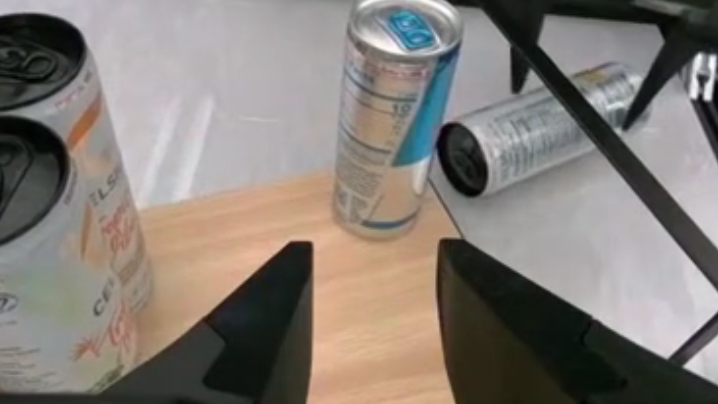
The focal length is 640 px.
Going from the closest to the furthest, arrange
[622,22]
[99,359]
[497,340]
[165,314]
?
[497,340] < [99,359] < [165,314] < [622,22]

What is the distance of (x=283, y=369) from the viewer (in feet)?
0.234

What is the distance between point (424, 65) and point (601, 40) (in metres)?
0.371

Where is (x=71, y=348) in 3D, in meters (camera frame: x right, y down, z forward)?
(-0.096, 0.049, 0.208)

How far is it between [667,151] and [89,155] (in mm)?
427

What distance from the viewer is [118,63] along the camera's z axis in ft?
1.660

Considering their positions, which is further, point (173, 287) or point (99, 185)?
point (173, 287)

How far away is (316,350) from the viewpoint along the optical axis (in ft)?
1.050

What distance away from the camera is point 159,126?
1.527 feet

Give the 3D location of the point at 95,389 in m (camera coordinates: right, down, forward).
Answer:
(-0.098, 0.069, 0.233)

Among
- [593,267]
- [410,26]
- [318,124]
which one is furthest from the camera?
[318,124]

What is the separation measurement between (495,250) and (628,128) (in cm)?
13.6

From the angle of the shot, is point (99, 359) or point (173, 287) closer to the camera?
point (99, 359)

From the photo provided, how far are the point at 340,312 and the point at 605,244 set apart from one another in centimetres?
20.1

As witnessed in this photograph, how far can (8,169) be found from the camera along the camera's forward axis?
182 millimetres

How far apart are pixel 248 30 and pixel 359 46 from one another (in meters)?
0.302

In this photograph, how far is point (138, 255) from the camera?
29.7 cm

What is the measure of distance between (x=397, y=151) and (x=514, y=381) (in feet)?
0.781

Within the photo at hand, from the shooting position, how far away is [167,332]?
318 mm

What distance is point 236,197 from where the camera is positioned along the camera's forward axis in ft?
1.221

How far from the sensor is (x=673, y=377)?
0.213 ft

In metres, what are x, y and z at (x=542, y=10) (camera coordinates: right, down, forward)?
(0.120, -0.126, 0.419)

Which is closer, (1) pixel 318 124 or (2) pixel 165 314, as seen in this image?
(2) pixel 165 314
